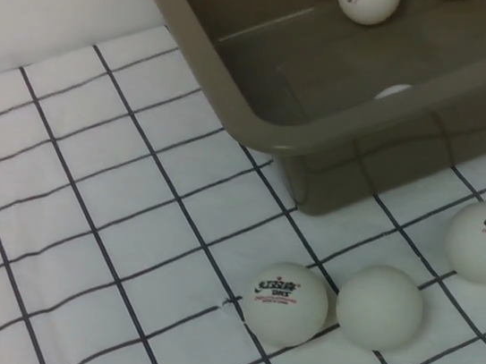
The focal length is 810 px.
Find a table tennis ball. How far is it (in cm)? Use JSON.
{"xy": [378, 300], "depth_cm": 35.6}
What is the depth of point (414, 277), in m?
0.404
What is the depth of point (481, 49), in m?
0.501
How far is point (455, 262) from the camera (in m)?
0.389
